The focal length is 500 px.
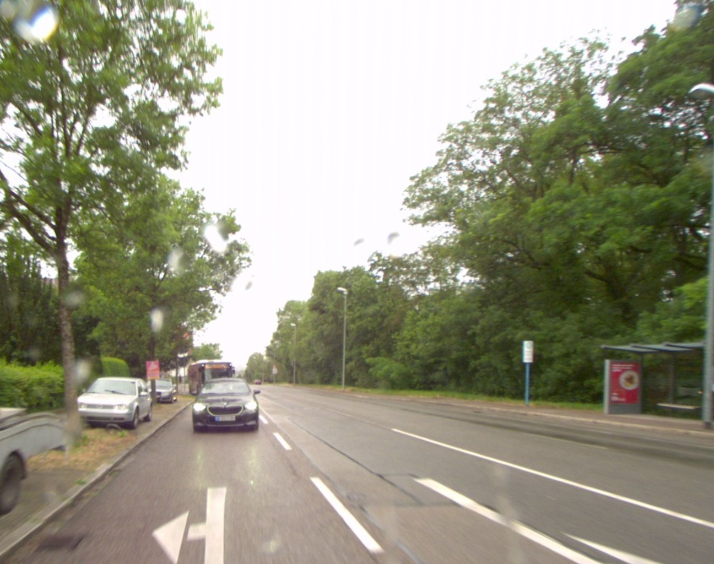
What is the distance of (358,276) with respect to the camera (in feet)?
173

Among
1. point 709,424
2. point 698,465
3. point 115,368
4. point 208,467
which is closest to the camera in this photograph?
point 208,467

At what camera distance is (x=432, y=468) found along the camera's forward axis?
8.05 meters

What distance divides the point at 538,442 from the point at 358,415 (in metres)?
6.68

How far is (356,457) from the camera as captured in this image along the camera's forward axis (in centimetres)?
901

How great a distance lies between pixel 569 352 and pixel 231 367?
22.0m

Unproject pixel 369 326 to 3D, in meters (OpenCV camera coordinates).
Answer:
(0.95, 4.71, 54.28)

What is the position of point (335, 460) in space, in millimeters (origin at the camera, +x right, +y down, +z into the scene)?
(-369, 3110, 8619)

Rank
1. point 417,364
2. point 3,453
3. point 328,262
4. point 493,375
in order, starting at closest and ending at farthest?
1. point 3,453
2. point 493,375
3. point 417,364
4. point 328,262

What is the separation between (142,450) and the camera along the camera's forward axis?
10161 mm

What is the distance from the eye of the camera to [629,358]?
24.4m

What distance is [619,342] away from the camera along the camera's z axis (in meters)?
24.3

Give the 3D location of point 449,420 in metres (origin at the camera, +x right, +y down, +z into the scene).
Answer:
(2.76, 4.34, 16.36)

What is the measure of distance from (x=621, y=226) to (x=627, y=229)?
268mm

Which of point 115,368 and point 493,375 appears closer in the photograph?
point 115,368

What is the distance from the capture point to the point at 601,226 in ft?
94.5

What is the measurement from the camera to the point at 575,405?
26.1 m

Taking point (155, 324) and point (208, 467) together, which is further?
point (155, 324)

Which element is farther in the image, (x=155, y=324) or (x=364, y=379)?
(x=364, y=379)

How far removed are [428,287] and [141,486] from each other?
1911 inches

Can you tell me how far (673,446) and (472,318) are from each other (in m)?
25.0

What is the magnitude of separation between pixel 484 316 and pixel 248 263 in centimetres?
1618

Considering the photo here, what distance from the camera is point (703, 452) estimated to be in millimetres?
11614
